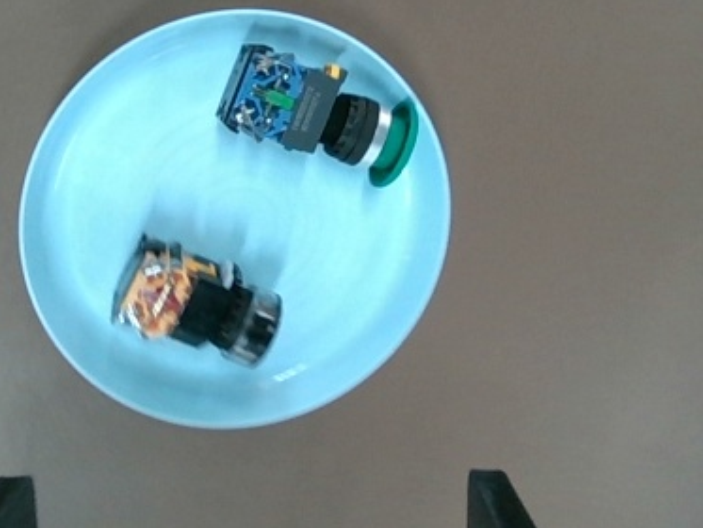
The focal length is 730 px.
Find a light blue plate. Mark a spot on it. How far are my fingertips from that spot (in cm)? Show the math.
Where the fingertips would meet: at (256, 487), depth ≈ 16.4 cm
Light blue plate: at (134, 157), depth ≈ 30.6 cm
Ahead = object depth − fingertip depth = 30.6 − 16.4 = 14.2 cm
Right of the fingertips ≈ -6.0 cm
Down from the fingertips ≈ -8.5 cm
Total distance = √(ahead² + right² + down²) = √(14.2² + (-6.0)² + (-8.5)²) = 17.6 cm
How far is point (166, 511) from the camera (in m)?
0.358
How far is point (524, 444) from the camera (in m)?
0.404
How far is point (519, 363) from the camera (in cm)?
38.8
